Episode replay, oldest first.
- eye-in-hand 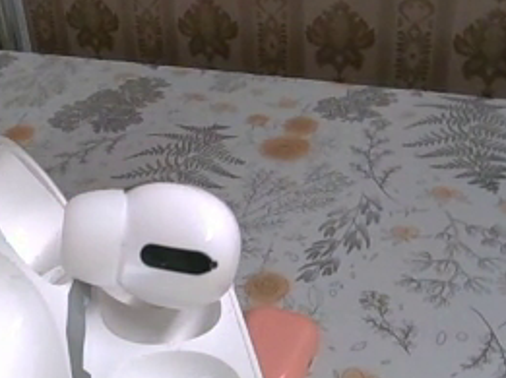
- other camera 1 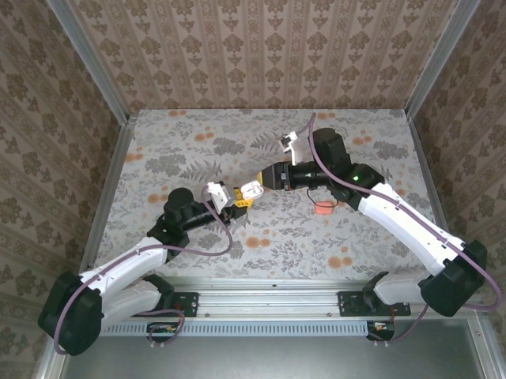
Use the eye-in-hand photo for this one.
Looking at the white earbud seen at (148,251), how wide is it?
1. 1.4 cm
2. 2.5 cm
1

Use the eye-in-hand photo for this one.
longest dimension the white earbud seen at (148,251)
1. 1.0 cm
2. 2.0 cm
2

